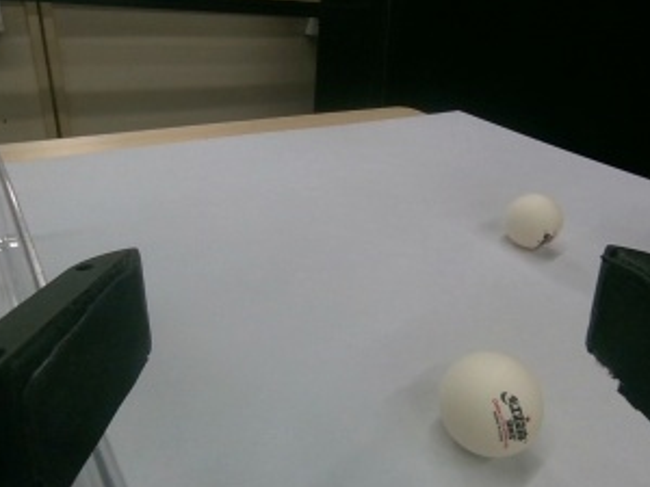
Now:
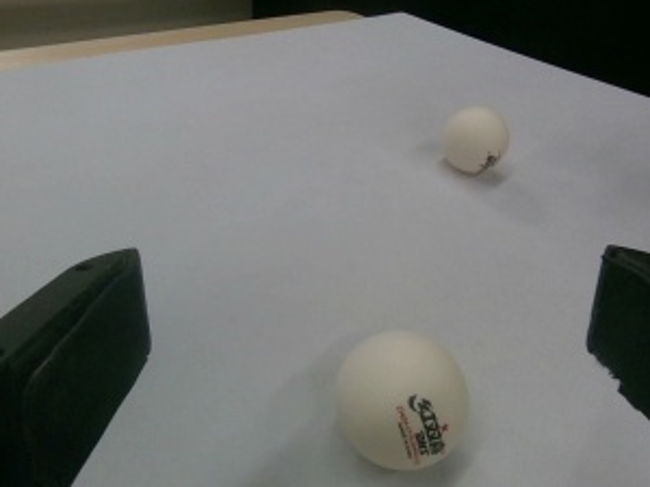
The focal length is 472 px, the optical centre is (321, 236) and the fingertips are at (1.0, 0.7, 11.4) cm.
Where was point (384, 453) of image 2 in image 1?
[480, 436]
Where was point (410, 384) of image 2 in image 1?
[501, 384]
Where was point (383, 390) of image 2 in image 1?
[480, 386]
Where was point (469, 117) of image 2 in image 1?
[527, 202]
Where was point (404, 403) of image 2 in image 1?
[497, 397]
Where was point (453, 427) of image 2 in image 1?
[533, 422]
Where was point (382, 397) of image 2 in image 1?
[479, 390]
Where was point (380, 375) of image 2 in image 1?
[477, 376]
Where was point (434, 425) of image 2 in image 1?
[520, 415]
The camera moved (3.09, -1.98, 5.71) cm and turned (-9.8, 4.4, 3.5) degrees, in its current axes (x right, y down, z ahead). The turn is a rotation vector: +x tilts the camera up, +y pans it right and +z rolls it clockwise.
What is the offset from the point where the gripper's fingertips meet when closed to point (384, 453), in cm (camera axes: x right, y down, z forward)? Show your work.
Same point in image 1: (480, 436)
Lens distortion: small
Corrected for the turn = (480, 436) rotated by (9.8, -4.4, -3.5) degrees = (442, 335)
Shift in y = 335 - 453 = -118 px
Pixels from centre = 335 - 236 = 99 px
Depth = (focal length * move down - pixels from centre * move ahead) / shift = (472 * (-1.98) - 99 * 5.71) / (-118) = (-934.56 - 565.29) / (-118) = -1499.85 / (-118) = 12.7 cm
Right of the camera = (x - centre x) * depth / focal length = (384 - 321) * 12.7 / 472 = 1.7 cm
Down from the camera = (y - centre y) * depth / focal length = (453 - 236) * 12.7 / 472 = 5.8 cm
Offset = (right, down, depth) - fingertips = (1.7, 5.8, 12.7) - (1.0, 0.7, 11.4) = (0.7, 5.1, 1.3) cm
Between the fingers? no
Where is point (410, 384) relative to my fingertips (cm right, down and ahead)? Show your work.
Same point in image 1: (501, 384)
Lens distortion: small
Corrected for the turn = (501, 384) rotated by (9.8, -4.4, -3.5) degrees = (461, 287)
Shift in y = 287 - 384 = -97 px
Pixels from centre = 287 - 236 = 51 px
Depth = (focal length * move down - pixels from centre * move ahead) / shift = (472 * (-1.98) - 51 * 5.71) / (-97) = (-934.56 - 291.21) / (-97) = -1225.77 / (-97) = 12.6 cm
Right of the camera = (x - centre x) * depth / focal length = (410 - 321) * 12.6 / 472 = 2.4 cm
Down from the camera = (y - centre y) * depth / focal length = (384 - 236) * 12.6 / 472 = 4.0 cm
Offset = (right, down, depth) - fingertips = (2.4, 4.0, 12.6) - (1.0, 0.7, 11.4) = (1.4, 3.3, 1.2) cm
Between the fingers? no
